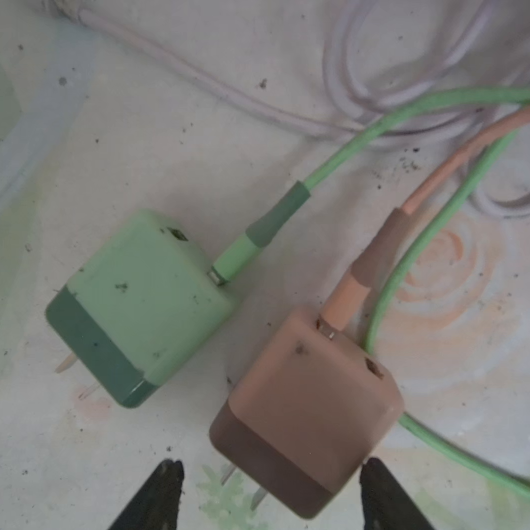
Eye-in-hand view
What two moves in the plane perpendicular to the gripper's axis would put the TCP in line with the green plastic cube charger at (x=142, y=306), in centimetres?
Left 3.7 cm; up 3.8 cm
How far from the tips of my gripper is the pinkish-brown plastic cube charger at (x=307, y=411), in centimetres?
~2.1 cm
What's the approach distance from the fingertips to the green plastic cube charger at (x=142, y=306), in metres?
~0.027 m
